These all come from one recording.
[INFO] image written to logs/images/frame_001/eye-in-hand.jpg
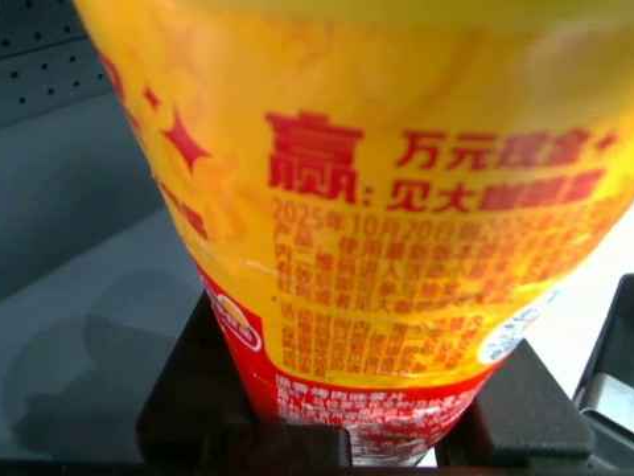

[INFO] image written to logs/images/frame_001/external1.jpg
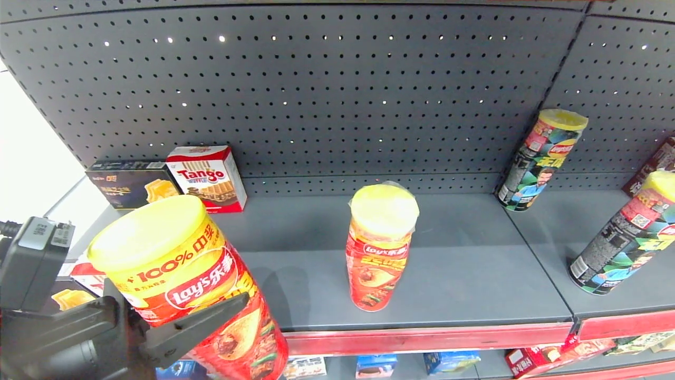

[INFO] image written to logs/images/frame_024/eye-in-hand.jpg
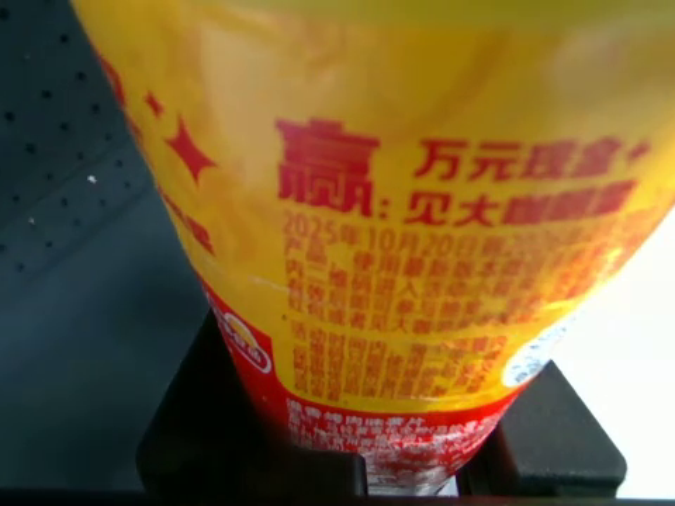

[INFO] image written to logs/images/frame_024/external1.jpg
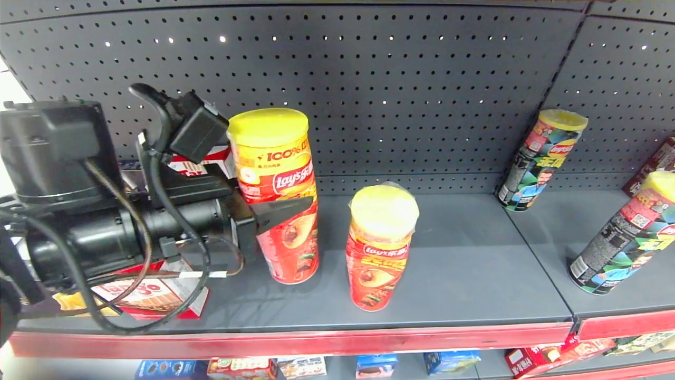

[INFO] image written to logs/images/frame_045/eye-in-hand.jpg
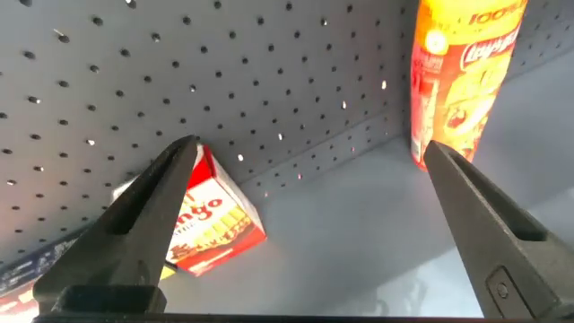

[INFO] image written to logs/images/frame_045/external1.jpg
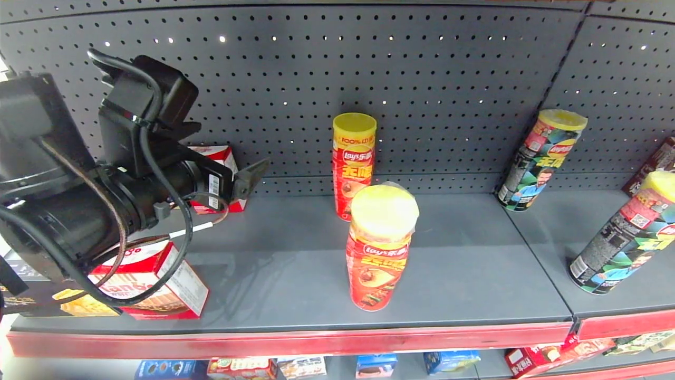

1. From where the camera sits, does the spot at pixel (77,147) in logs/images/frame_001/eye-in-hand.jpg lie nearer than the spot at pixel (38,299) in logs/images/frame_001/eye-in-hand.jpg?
no
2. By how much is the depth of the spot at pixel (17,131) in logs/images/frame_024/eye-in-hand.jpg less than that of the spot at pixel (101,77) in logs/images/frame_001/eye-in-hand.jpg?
14.1 cm
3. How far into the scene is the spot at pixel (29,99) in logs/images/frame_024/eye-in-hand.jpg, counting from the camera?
25.6 cm
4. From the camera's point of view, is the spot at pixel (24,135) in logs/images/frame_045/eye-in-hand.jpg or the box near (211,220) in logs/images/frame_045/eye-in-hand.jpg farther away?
the box near (211,220) in logs/images/frame_045/eye-in-hand.jpg
